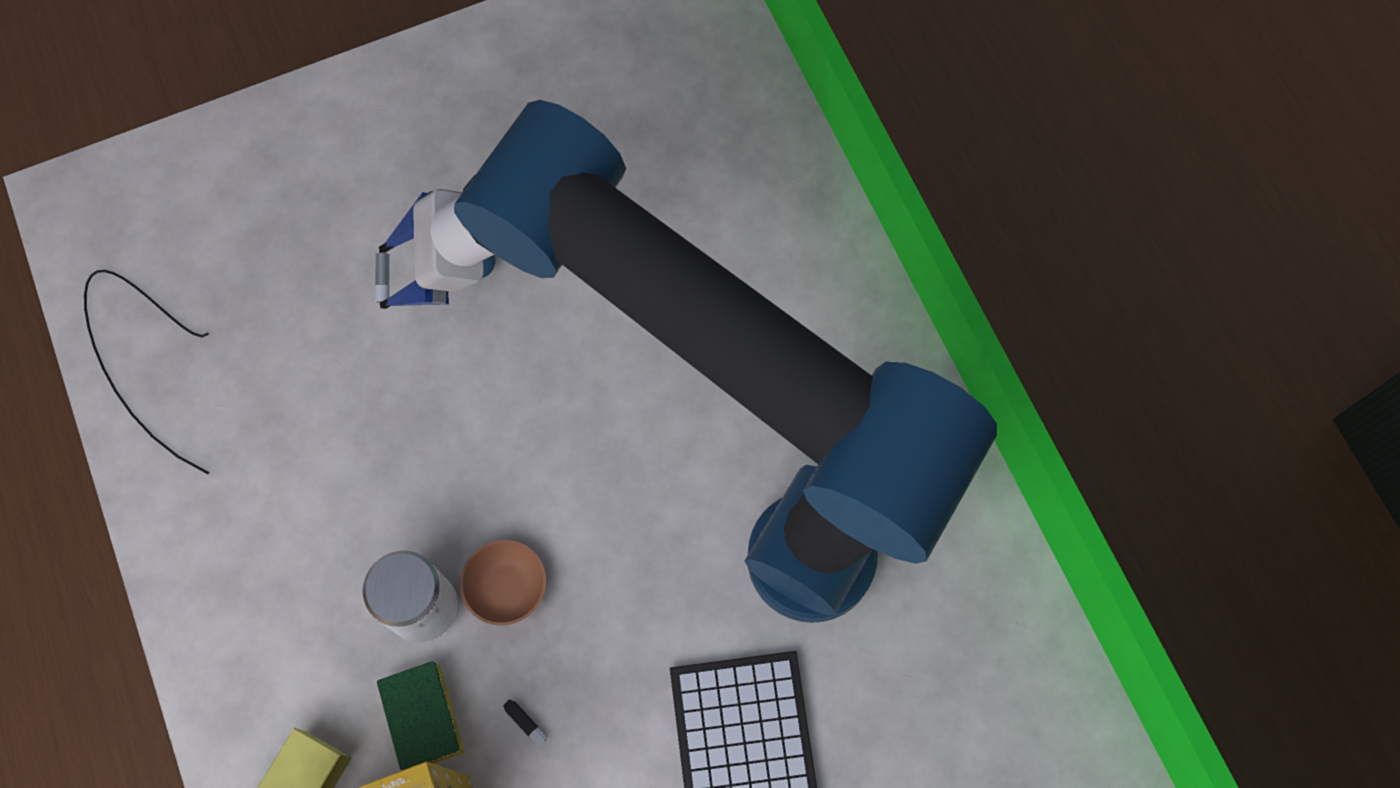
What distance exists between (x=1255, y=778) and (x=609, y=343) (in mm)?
1225

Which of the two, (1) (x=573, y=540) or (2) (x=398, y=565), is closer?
(2) (x=398, y=565)

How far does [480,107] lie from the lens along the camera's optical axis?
1606 millimetres

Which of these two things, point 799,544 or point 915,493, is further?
point 799,544

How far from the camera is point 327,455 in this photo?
1.471 m

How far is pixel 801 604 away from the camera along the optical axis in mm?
1366

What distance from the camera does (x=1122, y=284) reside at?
2277 millimetres

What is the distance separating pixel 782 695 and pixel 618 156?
0.570 metres

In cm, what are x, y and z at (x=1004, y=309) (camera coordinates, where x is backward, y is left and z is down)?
(-226.5, -50.4, -14.0)

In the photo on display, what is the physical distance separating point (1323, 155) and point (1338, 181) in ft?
0.174

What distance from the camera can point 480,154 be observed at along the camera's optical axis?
1586 mm

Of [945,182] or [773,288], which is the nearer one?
[773,288]

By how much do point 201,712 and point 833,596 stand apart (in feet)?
2.134

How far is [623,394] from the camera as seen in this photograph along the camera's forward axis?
149.1 centimetres

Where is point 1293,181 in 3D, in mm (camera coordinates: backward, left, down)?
(-2336, -1013, -363)

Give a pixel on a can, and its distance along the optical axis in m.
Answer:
(410, 596), 1.311 m

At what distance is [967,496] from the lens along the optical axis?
145.1 cm

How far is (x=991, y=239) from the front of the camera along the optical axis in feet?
7.563
